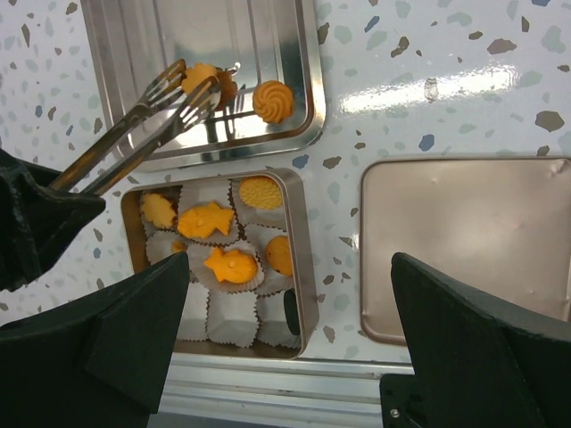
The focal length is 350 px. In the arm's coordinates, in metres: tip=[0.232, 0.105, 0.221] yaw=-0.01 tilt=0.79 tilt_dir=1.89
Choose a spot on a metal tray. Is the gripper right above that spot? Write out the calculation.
Metal tray: at (264, 37)
Going straight down, the gripper lands at: (358, 208)
Gap right in the picture ≈ -0.094 m
Gap up in the picture ≈ 0.167 m
Picture right, in the arm's axes = (cos(yaw), sin(yaw)) = (cos(-0.01), sin(-0.01)) = (1.000, -0.010)
Picture up, in the arm's axes = (-sin(yaw), cos(yaw)) = (0.010, 1.000)
Move = gap right × picture right + gap up × picture up = -0.094 × (1.000, -0.010) + 0.167 × (0.010, 1.000) = (-0.092, 0.168) m
New position = tip + move = (0.232, 0.105) + (-0.092, 0.168) = (0.140, 0.273) m
Distance to move = √((-0.092)² + 0.168²) = 0.192 m
Lined up (within 0.02 m)? 0.192 ≥ 0.02, so no
